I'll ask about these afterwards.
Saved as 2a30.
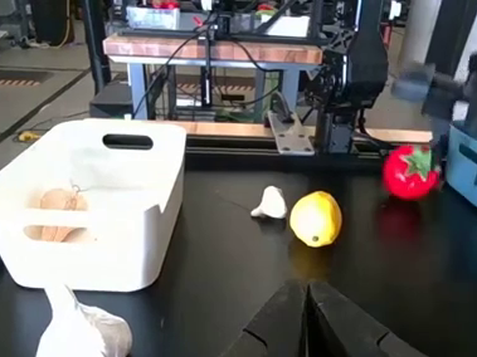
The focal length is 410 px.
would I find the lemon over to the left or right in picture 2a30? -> right
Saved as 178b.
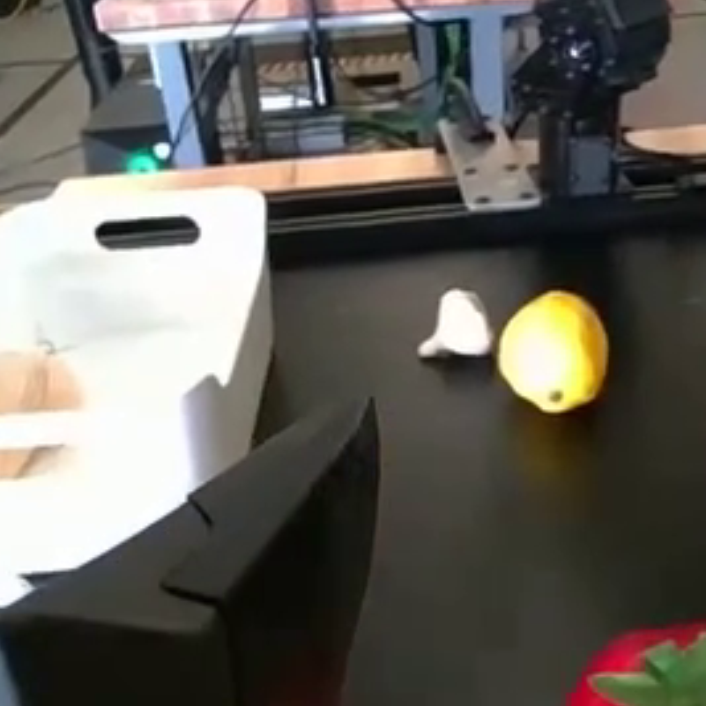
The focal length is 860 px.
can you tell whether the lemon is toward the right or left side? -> right
